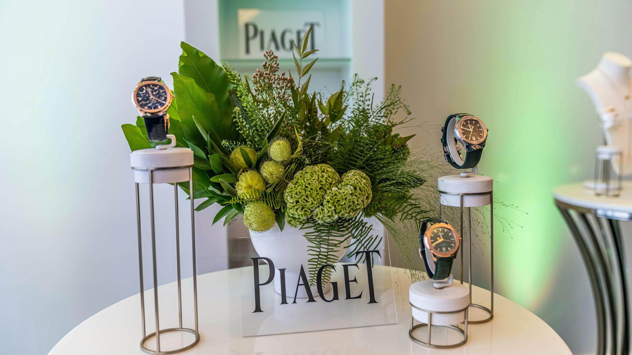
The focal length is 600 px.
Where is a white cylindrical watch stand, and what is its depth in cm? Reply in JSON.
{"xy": [154, 174], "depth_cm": 63.1}
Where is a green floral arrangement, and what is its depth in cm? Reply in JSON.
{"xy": [297, 152], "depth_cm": 70.7}
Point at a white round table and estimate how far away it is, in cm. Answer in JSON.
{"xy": [337, 341], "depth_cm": 67.7}
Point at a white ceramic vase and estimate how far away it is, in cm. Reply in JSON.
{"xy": [290, 257], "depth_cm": 74.0}
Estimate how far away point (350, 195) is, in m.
0.678
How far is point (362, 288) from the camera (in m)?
0.748
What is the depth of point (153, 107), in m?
0.627
